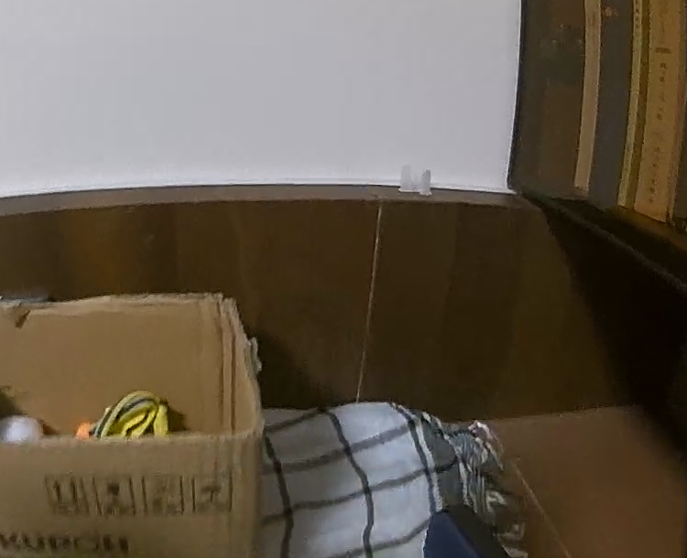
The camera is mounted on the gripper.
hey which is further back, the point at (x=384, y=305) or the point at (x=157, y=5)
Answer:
The point at (x=384, y=305)
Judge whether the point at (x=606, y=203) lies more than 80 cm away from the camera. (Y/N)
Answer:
N
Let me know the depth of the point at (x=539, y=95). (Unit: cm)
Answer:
44.4 cm
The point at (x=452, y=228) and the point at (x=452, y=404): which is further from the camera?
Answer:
The point at (x=452, y=404)
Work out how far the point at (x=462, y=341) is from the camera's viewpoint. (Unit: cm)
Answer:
48.1 cm
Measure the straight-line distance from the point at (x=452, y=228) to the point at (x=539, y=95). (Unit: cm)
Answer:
14.5 cm
